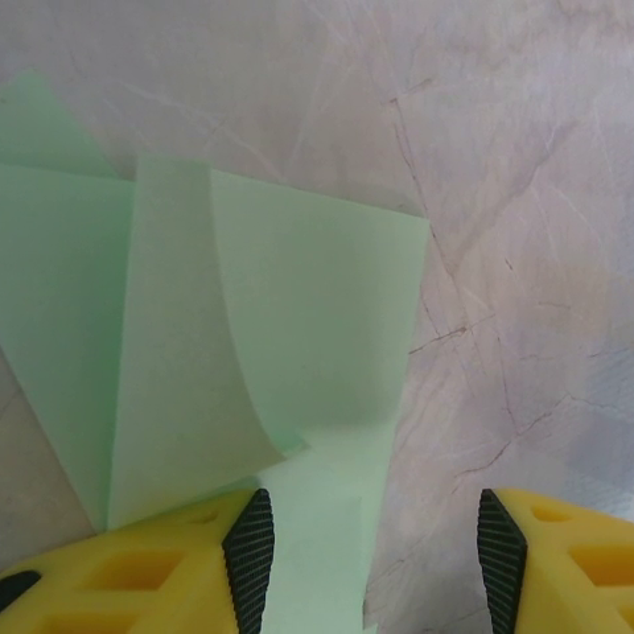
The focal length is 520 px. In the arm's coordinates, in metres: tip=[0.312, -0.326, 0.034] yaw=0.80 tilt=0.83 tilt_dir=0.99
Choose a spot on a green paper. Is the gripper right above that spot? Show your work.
Green paper: pixel (40, 237)
Spot straight below the gripper: (316, 480)
Error right in the image ≈ -0.040 m
Error up in the image ≈ 0.052 m
Image right, in the arm's axes = (cos(yaw), sin(yaw)) = (cos(0.80), sin(0.80)) = (0.697, 0.717)
Image up, in the arm's axes = (-sin(yaw), cos(yaw)) = (-0.717, 0.697)
Move = error right * image right + error up * image up = -0.040 * (0.697, 0.717) + 0.052 * (-0.717, 0.697) = (-0.065, 0.008) m
Goal = tip + move = (0.312, -0.326) + (-0.065, 0.008) = (0.247, -0.318) m
Length of the move = sqrt((-0.065)^2 + 0.008^2) = 0.065 m
Lined up (within 0.02 m)? 0.065 >= 0.02, so no
